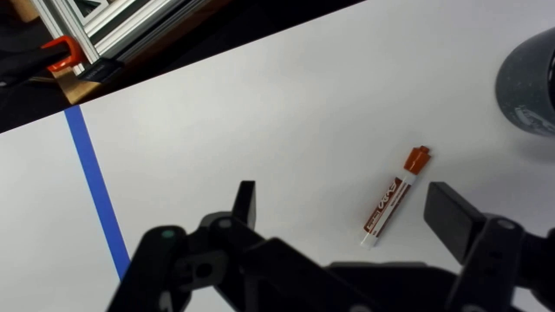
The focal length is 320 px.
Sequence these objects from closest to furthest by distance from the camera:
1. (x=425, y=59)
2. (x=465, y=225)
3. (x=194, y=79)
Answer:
1. (x=465, y=225)
2. (x=425, y=59)
3. (x=194, y=79)

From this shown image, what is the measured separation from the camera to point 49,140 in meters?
0.409

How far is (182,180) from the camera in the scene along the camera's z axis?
38.1cm

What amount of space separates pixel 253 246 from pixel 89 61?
387 mm

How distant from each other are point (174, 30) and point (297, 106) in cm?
18.0

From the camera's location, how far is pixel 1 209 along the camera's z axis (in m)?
0.437

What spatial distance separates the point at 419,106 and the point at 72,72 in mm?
416

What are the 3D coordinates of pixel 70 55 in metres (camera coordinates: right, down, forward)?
(-0.251, -0.123, 0.383)

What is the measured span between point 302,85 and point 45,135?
337 millimetres

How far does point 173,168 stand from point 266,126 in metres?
0.125

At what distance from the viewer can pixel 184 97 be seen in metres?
0.367

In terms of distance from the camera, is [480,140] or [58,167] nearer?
[480,140]

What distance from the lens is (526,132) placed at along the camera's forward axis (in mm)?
307

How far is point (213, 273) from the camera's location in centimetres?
11.6

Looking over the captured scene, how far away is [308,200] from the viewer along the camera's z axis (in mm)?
355

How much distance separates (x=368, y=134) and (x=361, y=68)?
0.222 feet

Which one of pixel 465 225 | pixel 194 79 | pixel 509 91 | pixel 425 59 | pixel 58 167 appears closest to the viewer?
pixel 465 225

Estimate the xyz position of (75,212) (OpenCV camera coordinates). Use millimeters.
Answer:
(-266, 73, 416)

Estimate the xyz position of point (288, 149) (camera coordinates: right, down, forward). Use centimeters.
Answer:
(1.0, -0.9, 35.2)

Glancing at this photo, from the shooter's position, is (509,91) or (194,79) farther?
(194,79)

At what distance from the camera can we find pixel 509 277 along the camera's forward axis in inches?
3.24

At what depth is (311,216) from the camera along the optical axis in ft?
1.169
